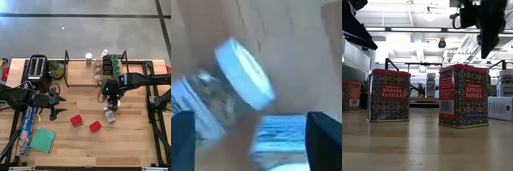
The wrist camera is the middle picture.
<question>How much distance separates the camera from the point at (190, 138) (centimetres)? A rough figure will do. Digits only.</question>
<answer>9</answer>
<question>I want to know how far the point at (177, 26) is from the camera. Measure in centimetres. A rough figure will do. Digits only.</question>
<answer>25</answer>
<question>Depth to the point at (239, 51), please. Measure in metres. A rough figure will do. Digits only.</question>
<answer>0.23</answer>
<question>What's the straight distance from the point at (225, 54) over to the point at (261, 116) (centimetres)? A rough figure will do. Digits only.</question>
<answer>6</answer>
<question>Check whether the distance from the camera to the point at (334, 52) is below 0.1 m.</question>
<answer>No</answer>
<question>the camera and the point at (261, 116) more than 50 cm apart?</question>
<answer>No</answer>
